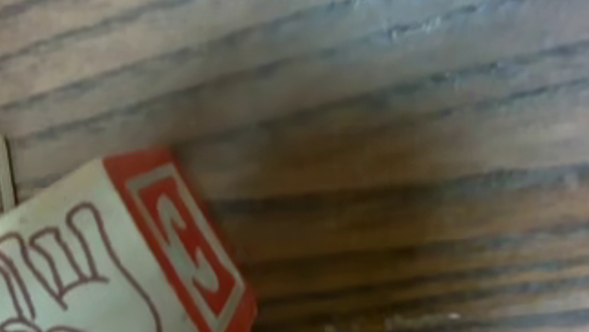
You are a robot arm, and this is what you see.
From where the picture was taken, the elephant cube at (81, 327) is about 6.6 cm away.
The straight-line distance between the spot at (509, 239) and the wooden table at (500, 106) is 2.0 cm.
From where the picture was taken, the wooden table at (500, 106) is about 9.1 cm away.
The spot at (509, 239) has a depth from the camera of 9.3 cm.
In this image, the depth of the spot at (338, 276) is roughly 9.5 cm.
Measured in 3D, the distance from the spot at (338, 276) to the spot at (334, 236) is 0.6 cm.
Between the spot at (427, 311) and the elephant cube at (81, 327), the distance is 5.4 cm.
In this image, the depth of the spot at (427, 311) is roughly 9.4 cm.
